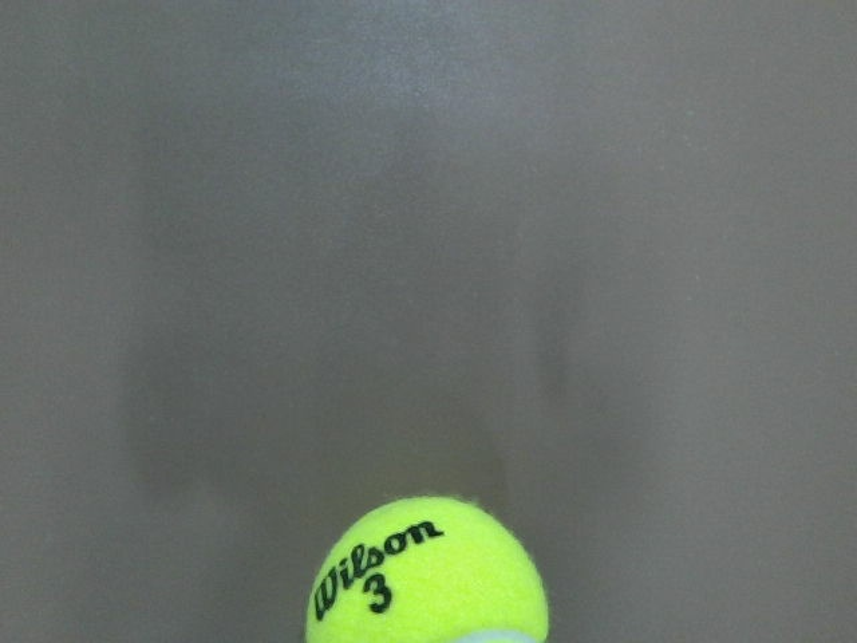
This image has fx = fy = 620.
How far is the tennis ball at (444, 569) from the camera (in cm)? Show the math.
True size: about 6.0 cm
Endpoints: (320, 569), (536, 569)
Size in pixels = 536 - 320 = 216 px
Distance from the camera = focal length * true size / size in pixels = 620 * 6.0 / 216 = 17.2 cm
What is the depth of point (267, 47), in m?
0.214
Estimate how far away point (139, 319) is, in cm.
20.7
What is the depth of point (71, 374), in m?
0.204
